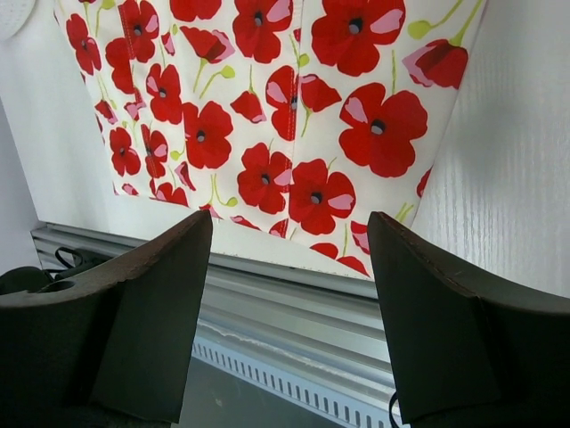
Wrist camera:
Prompt: i need the depth for the poppy cloth at pixel (267, 134)
Response: 29.8 centimetres.

Prompt: I'm wondering how far the metal track at pixel (294, 330) is from the surface at (222, 145).
Response: 19.0 centimetres.

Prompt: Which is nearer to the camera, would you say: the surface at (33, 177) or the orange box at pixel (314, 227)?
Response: Not in this picture.

